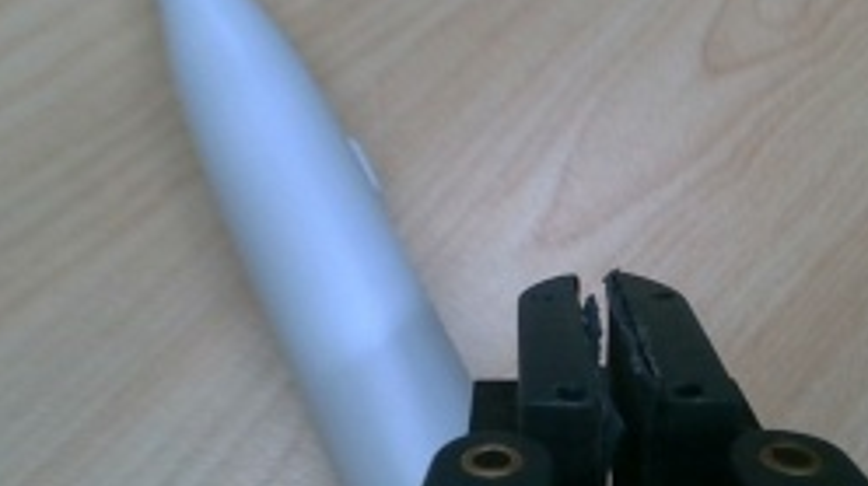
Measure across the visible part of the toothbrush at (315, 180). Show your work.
Real span: about 2.5 cm
Edges: (227, 222), (363, 158)
Apparent span = sqrt((363 - 227)^2 + (222 - 158)^2) = 150 px
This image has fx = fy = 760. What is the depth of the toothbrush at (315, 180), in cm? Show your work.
Distance from the camera = focal length * real span / apparent span = 760 * 2.5 / 150 = 12.7 cm
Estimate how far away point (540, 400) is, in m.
0.076
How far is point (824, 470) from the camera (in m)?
0.068
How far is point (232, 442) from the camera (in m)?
0.125
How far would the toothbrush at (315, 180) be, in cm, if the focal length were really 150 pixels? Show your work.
Distance from the camera = focal length * real span / apparent span = 150 * 2.5 / 150 = 2.5 cm
